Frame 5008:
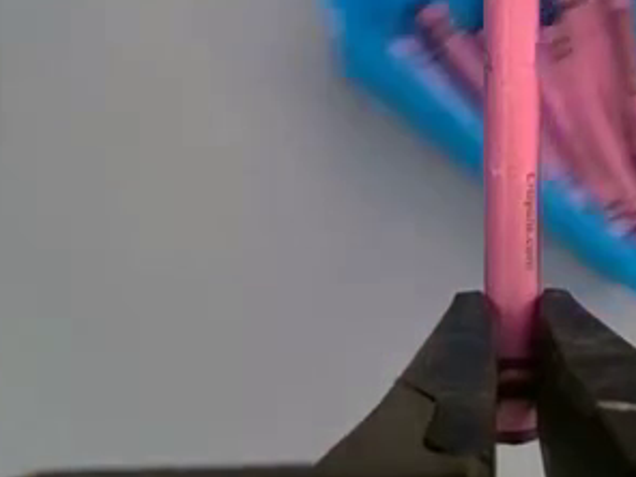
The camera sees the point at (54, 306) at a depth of 0.19 metres.
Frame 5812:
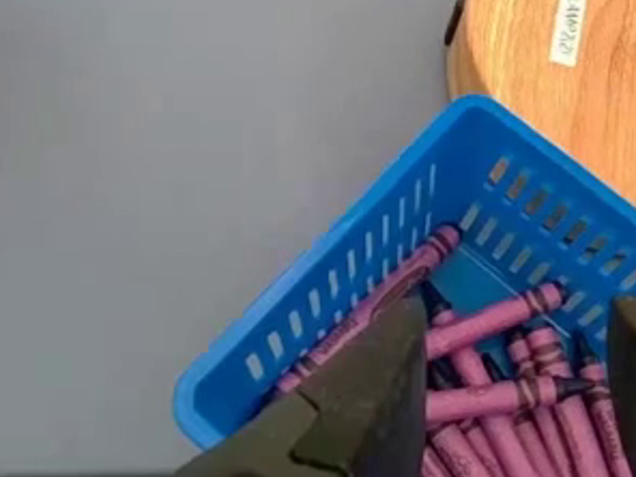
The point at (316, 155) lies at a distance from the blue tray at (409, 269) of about 0.06 metres.
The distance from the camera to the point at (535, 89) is 0.22 metres.
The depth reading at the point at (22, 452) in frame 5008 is 0.19 metres.
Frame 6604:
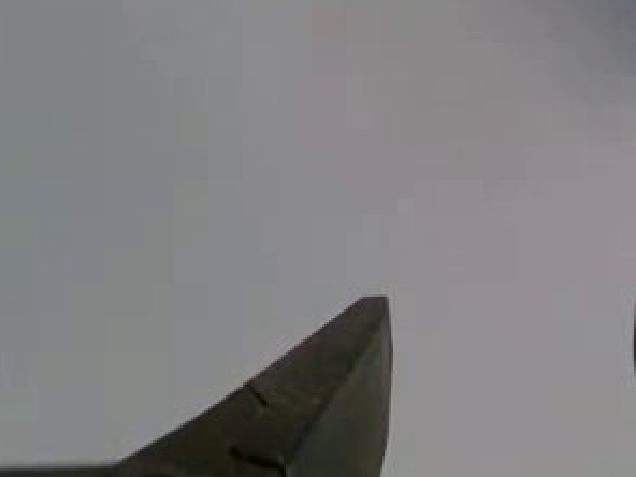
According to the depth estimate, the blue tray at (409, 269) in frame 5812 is 0.21 metres from the camera.
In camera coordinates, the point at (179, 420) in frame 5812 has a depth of 0.15 metres.
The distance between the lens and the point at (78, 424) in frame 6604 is 0.18 metres.
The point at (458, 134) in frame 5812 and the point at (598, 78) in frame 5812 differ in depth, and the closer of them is the point at (458, 134) in frame 5812.
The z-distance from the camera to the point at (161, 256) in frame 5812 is 0.22 metres.
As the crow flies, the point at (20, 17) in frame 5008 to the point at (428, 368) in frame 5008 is 0.16 metres.
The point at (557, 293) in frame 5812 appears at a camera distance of 0.20 metres.
